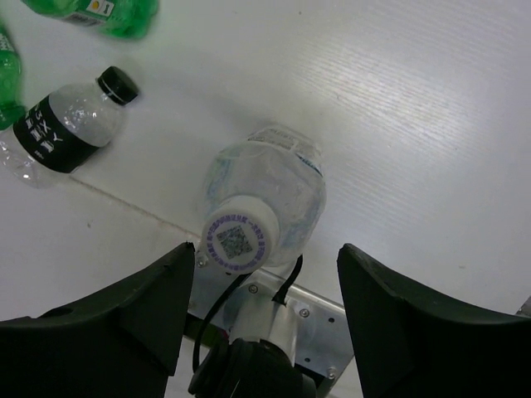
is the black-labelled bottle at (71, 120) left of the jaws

yes

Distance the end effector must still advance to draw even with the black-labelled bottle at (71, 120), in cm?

15.4 cm

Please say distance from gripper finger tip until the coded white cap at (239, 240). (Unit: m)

0.025 m

